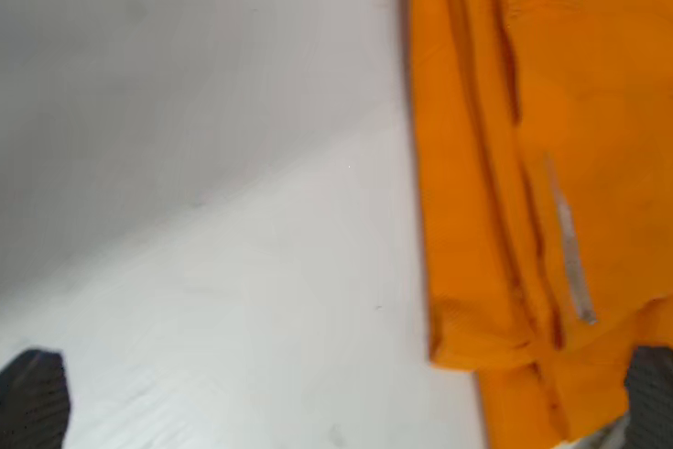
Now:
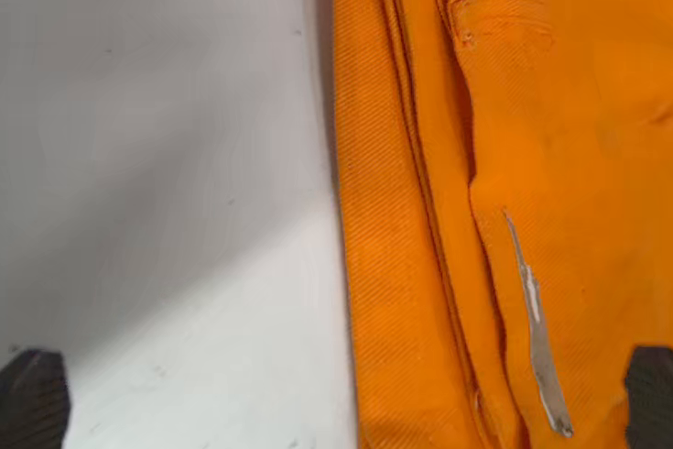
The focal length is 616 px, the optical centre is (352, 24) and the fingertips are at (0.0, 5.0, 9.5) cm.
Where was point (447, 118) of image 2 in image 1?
[497, 76]
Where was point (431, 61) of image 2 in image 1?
[485, 32]
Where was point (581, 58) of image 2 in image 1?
[611, 36]
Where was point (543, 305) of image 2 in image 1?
[574, 225]
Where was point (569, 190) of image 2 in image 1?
[598, 139]
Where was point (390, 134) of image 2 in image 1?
[452, 84]
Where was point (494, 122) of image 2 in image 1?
[535, 80]
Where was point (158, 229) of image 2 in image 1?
[284, 138]
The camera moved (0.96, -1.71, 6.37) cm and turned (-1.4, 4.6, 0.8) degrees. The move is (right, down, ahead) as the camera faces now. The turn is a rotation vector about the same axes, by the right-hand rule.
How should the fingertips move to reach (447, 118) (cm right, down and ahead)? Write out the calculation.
In image 1: (497, 76)
Lens distortion: small
Corrected for the turn = (497, 76) rotated by (1.4, -4.6, -0.8) degrees = (446, 59)
Disparity in y = 59 - 118 = -59 px
Pixels from centre = 59 - 24 = 35 px
Depth = (focal length · move down - pixels from centre · move ahead) / disparity = (616 · (-1.71) - 35 · 6.37) / (-59) = (-1053.36 - 222.95) / (-59) = -1276.31 / (-59) = 21.6 cm
Right of the camera ≈ 3.3 cm
Down from the camera ≈ 3.1 cm
From the fingertips = (right, down, depth) - fingertips = (3.3, 3.1, 21.6) - (0.0, 5.0, 9.5) = (3.3, -1.9, 12.1) cm
Between the fingers? no
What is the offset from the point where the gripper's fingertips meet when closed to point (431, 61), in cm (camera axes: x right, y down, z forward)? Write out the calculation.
In image 1: (485, 32)
Lens distortion: small
Corrected for the turn = (485, 32) rotated by (1.4, -4.6, -0.8) degrees = (434, 15)
Disparity in y = 15 - 61 = -46 px
Pixels from centre = 15 - 24 = -9 px
Depth = (focal length · move down - pixels from centre · move ahead) / disparity = (616 · (-1.71) - (-9) · 6.37) / (-46) = (-1053.36 - (-57.33)) / (-46) = -996.03 / (-46) = 21.7 cm
Right of the camera = (x - centre x) · depth / focal length = (431 - 352) · 21.7 / 616 = 2.8 cm
Down from the camera = (y - centre y) · depth / focal length = (61 - 24) · 21.7 / 616 = 1.3 cm
From the fingertips = (right, down, depth) - fingertips = (2.8, 1.3, 21.7) - (0.0, 5.0, 9.5) = (2.8, -3.7, 12.2) cm
Between the fingers? no
